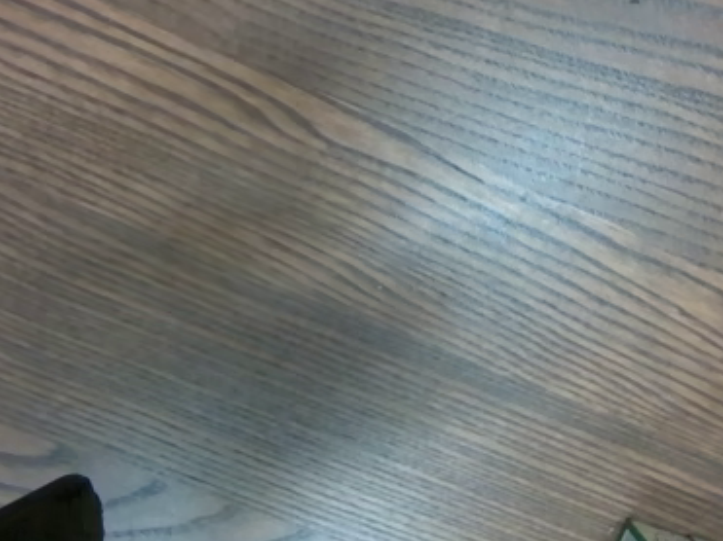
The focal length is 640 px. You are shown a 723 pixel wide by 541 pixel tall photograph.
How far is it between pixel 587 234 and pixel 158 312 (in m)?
0.169

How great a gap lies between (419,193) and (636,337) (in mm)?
108

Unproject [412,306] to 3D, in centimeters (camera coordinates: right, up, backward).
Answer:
(2.0, -1.4, -24.9)

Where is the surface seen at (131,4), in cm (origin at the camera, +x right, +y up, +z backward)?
(-8.1, 9.4, -23.5)

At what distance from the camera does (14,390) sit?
0.829 feet

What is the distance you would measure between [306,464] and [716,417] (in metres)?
0.175

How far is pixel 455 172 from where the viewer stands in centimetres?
24.3

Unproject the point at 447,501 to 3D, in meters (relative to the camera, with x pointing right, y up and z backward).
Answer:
(0.036, -0.097, -0.260)

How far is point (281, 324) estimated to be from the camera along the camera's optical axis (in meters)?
0.250

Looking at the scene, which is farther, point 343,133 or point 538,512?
point 538,512

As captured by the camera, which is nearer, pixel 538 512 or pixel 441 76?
pixel 441 76

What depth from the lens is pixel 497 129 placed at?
241mm

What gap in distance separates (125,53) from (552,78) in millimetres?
157

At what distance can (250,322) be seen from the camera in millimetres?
250

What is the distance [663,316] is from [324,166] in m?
0.150

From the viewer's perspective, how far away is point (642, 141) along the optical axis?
0.791 feet

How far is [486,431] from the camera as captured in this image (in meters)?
0.256

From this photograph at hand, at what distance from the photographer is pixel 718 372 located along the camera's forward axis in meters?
0.253

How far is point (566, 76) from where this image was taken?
0.238 metres

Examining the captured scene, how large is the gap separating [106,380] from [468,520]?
0.514ft
